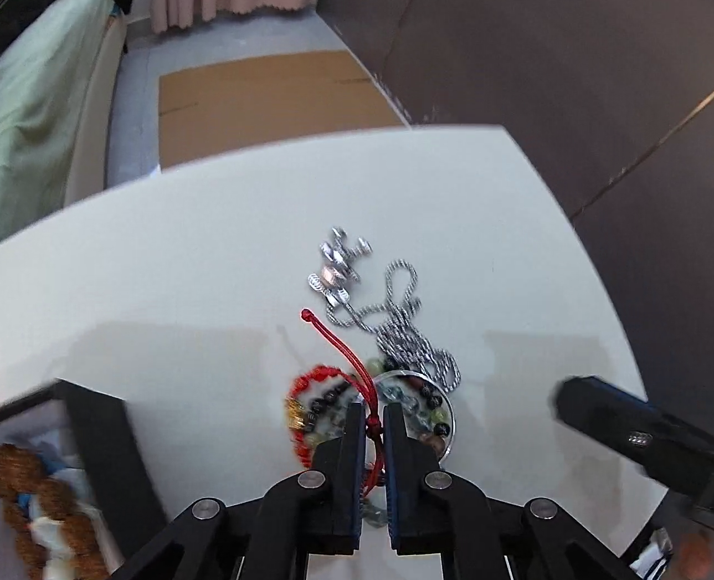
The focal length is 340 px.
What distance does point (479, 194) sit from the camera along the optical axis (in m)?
0.23

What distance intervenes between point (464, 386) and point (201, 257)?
15.4 centimetres

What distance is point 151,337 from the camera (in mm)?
143

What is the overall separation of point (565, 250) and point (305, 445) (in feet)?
0.74

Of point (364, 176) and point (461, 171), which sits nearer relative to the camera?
point (364, 176)

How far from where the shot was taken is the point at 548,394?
0.579ft

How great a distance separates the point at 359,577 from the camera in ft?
0.39

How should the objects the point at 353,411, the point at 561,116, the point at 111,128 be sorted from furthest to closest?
the point at 111,128 > the point at 561,116 > the point at 353,411

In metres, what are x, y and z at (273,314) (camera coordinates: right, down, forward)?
(-0.041, 0.011, 0.162)

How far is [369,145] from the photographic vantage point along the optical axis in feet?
0.73

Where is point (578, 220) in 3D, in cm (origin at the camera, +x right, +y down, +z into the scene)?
(41.9, -14.3, 54.4)

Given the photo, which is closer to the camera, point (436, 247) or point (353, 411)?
point (353, 411)

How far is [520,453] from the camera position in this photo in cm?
15.9

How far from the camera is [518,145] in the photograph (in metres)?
0.62

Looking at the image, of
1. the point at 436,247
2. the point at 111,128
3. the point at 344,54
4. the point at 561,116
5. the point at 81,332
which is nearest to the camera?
the point at 81,332

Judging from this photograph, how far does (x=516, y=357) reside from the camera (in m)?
0.18

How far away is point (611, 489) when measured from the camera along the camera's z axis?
15.7 cm

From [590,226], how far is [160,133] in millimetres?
1033

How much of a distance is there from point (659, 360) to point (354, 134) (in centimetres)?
62.4

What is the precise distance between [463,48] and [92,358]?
2.909 ft

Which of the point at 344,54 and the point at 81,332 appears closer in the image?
the point at 81,332

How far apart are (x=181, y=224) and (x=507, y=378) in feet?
0.66

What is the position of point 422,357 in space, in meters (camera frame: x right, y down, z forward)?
(0.034, 0.034, 0.169)
